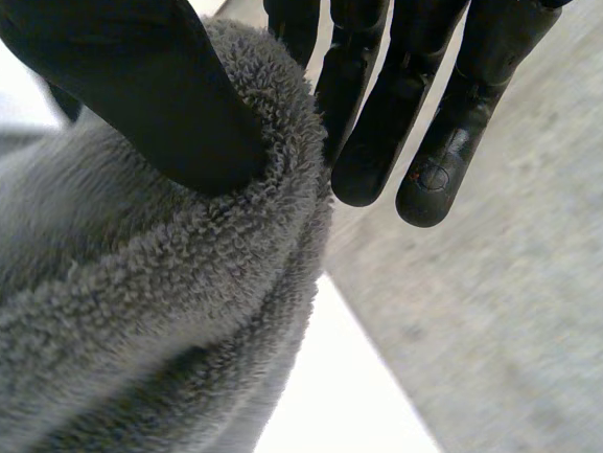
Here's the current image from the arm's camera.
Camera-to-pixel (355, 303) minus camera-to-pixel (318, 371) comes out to one hundred ninety millimetres.
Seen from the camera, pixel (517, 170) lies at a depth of five hundred ninety-five millimetres.
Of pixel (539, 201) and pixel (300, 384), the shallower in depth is pixel (300, 384).
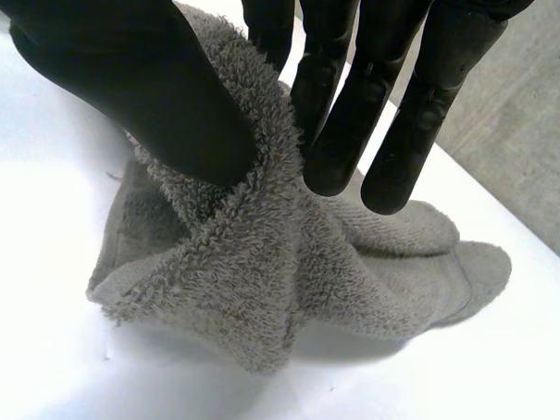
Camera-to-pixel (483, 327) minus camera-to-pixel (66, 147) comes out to forty-one millimetres.
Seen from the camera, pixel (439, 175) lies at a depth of five hundred fifty-four millimetres.
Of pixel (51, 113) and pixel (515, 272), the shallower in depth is pixel (51, 113).
